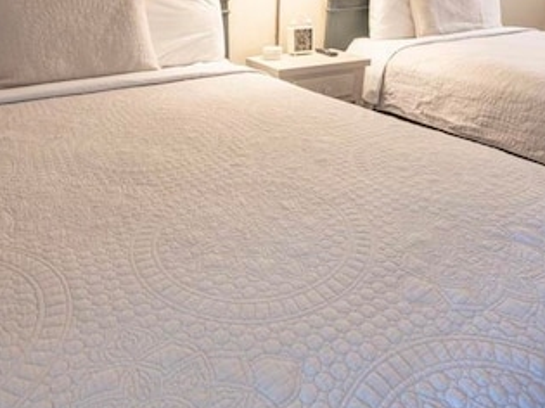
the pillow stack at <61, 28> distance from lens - 6.1 ft
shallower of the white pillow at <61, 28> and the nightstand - The white pillow
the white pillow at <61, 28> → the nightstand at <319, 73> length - 3.8 ft
